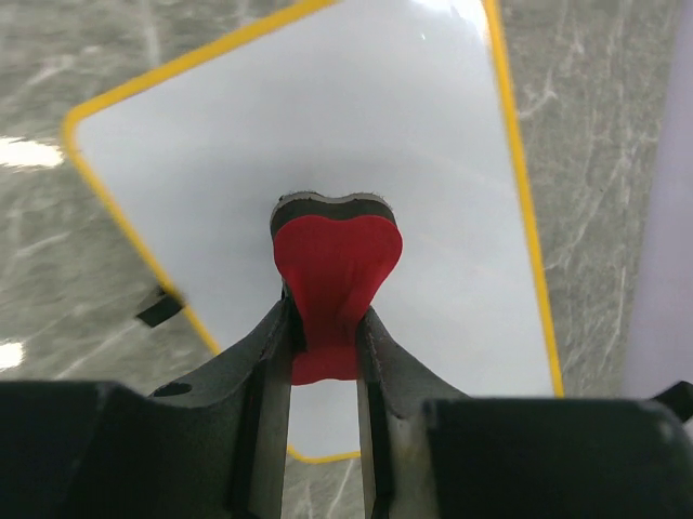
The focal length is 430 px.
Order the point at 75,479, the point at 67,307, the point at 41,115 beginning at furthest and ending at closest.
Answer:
1. the point at 67,307
2. the point at 41,115
3. the point at 75,479

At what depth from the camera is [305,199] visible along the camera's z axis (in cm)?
12.6

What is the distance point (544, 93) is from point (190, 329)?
1.350ft

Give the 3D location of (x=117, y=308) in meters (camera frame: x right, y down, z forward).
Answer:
(-0.143, 0.029, 0.265)

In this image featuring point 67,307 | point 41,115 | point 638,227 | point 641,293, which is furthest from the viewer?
point 641,293

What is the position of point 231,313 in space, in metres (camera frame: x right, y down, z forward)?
(-0.077, 0.034, 0.288)

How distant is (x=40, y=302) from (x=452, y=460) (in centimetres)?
28.0

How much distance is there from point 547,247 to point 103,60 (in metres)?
0.454

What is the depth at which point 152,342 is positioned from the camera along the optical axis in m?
0.280

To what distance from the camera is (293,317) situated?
0.136m

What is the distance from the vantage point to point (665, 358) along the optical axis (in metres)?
0.622

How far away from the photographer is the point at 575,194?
0.495m

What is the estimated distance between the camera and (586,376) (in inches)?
22.77

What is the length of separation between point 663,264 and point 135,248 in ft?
2.279

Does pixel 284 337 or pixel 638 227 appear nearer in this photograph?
pixel 284 337

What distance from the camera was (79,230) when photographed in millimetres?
248

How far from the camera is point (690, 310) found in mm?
592

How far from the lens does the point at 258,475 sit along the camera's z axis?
82 mm

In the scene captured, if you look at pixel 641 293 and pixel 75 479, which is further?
pixel 641 293

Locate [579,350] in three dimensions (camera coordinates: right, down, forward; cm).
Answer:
(31.1, 11.8, 55.7)

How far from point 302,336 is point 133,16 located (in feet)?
0.739

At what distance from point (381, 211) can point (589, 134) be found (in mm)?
478
